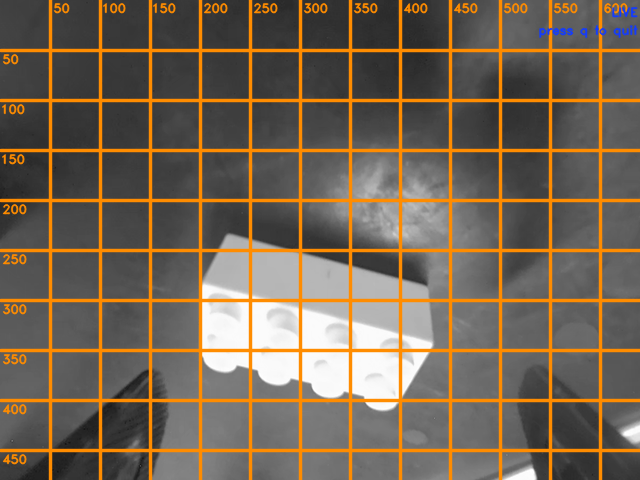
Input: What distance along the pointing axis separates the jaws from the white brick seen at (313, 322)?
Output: 12 millimeters
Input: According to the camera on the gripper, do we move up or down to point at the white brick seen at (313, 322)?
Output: up
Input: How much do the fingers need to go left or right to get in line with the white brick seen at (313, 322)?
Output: 6 millimeters left
